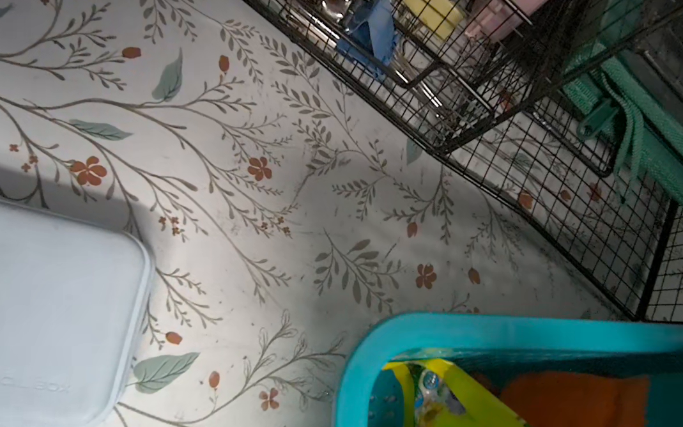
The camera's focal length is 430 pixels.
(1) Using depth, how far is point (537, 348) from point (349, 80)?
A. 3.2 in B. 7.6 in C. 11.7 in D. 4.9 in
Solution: B
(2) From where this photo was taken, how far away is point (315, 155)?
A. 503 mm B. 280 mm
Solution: B
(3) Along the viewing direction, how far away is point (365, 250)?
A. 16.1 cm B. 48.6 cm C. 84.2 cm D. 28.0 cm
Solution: D
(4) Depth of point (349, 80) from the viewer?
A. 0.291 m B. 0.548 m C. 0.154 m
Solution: A
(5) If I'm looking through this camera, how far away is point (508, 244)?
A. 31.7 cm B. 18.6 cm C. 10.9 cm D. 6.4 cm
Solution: A
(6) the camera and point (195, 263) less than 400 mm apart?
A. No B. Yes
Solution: B
